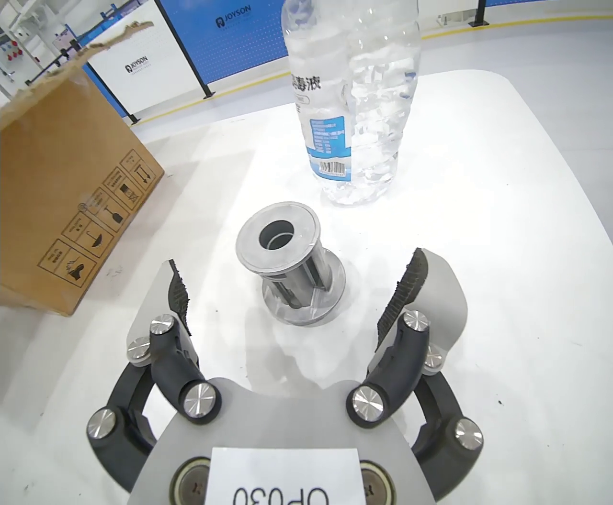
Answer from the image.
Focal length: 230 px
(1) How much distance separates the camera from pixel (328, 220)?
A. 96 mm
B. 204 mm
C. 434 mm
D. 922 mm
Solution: B
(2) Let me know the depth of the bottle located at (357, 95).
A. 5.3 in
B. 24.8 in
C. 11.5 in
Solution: A
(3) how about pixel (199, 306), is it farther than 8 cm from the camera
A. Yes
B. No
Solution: A
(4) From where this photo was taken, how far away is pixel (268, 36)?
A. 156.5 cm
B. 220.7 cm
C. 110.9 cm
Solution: B
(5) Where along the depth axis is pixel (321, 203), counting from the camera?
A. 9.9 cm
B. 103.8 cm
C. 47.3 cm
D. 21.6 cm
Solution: D
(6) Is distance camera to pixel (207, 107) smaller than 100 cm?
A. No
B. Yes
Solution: A
